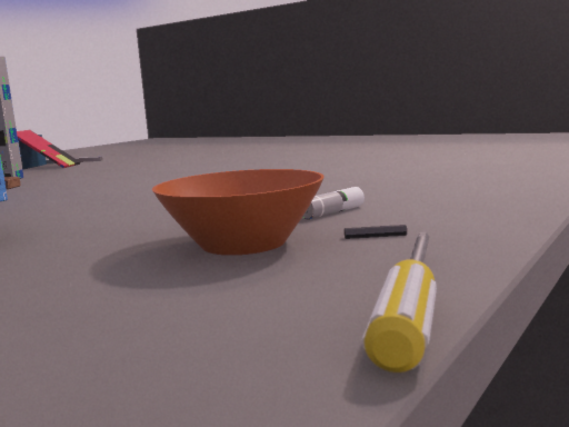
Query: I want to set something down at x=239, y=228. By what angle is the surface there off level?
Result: 55°.
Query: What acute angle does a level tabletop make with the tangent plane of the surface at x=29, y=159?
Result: 90°.
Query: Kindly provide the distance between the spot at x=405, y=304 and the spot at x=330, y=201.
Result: 8.6 in.
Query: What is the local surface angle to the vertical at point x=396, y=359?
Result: 0°.
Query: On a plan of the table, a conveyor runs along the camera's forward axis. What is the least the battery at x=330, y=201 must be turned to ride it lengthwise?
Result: 49°.
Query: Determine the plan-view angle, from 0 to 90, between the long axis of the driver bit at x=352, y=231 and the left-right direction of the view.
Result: 1°.
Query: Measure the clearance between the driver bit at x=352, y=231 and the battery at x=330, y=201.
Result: 1.9 in.
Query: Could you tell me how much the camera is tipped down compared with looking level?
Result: 12°.
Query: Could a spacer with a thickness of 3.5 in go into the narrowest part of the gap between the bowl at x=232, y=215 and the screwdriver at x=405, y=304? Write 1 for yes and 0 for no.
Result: 0
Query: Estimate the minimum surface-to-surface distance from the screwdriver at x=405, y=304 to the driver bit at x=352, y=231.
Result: 1.5 in.
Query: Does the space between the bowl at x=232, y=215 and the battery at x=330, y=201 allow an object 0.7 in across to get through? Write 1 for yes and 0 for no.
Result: 1
